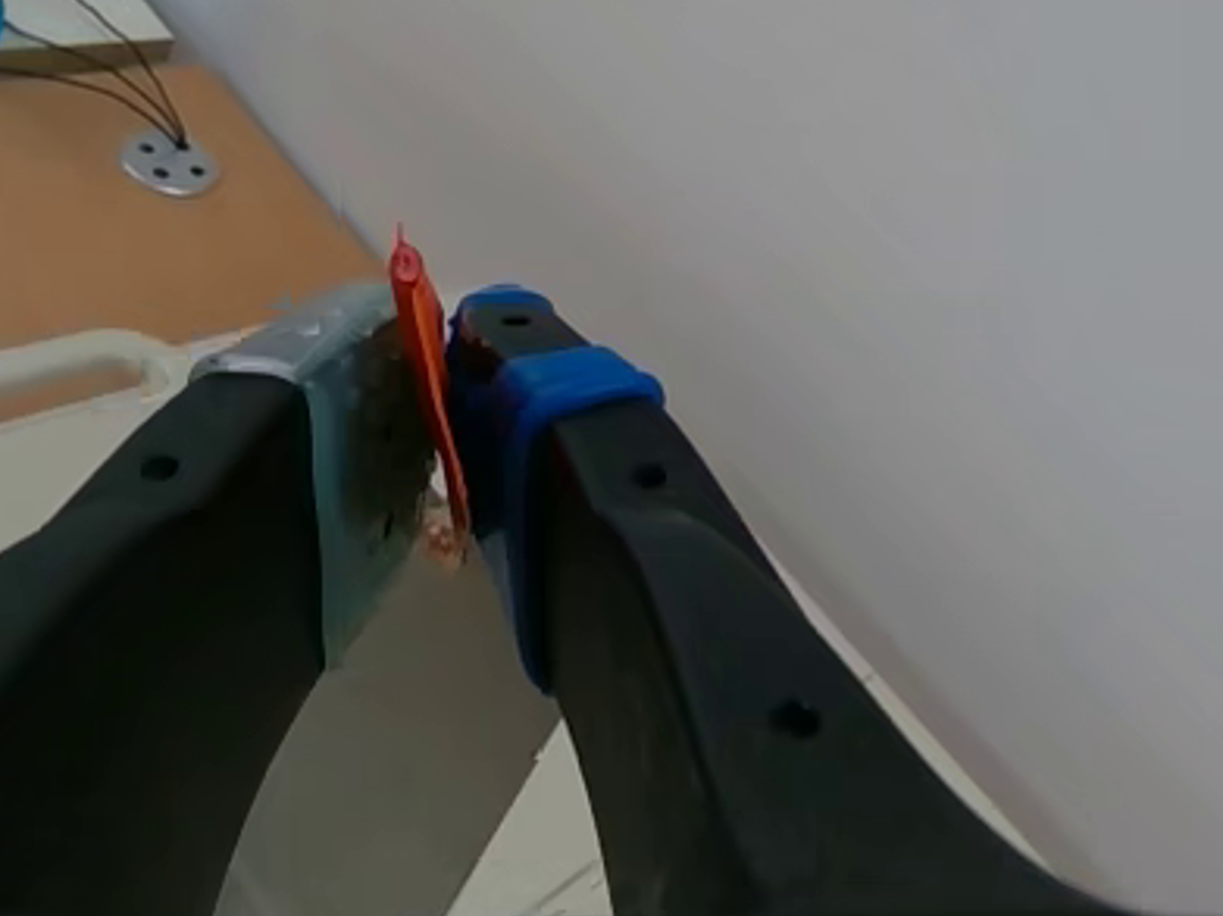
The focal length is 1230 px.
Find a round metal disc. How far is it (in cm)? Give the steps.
Position in the image: (154, 161)
Endpoints: (122, 148), (213, 183)
Size in pixels = sqrt((213 - 122)**2 + (183 - 148)**2) = 97 px
True size ~ 7.4 cm
Distance from the camera = focal length * true size / size in pixels = 1230 * 7.4 / 97 = 93.8 cm
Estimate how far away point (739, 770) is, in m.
0.061
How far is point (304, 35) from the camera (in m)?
0.960
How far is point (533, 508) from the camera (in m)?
0.105
